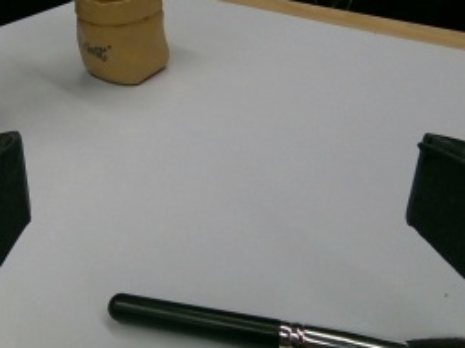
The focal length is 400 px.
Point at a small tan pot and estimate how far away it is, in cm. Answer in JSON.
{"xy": [121, 35], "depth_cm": 32.9}
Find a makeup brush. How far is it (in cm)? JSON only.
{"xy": [258, 332], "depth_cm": 15.4}
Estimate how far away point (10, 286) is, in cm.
19.5
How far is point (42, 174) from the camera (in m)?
0.26
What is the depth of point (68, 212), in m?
0.23
